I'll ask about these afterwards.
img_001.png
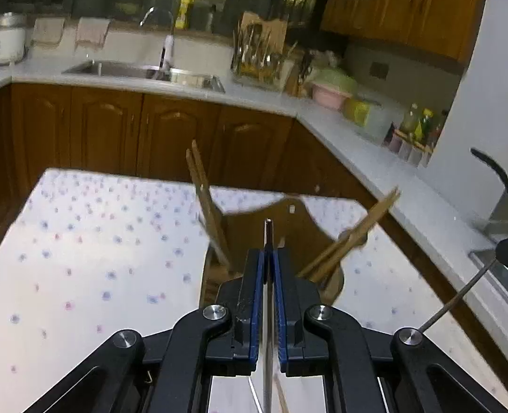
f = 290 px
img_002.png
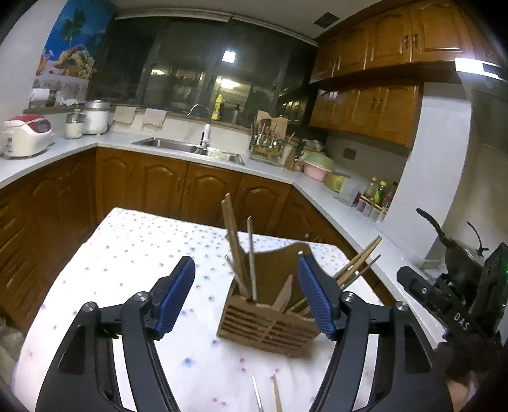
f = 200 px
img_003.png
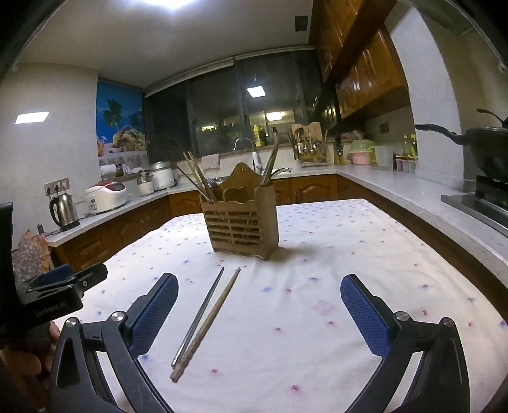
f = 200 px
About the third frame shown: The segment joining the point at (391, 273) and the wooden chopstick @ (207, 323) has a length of 10.9 inches.
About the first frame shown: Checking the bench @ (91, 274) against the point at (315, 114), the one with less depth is the bench @ (91, 274).
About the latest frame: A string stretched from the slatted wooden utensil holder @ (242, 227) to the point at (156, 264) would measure 8.7 inches.
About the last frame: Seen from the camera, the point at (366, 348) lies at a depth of 5.6 inches.
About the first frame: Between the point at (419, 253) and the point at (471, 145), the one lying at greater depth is the point at (471, 145).
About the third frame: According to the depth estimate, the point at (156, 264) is 15.6 inches from the camera.
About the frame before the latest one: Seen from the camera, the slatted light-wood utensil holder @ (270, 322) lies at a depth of 9.0 inches.
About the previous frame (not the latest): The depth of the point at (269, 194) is 52.2 inches.
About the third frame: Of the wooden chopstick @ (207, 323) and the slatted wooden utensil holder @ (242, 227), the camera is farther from the slatted wooden utensil holder.
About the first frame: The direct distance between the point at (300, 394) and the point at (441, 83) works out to 54.1 inches.
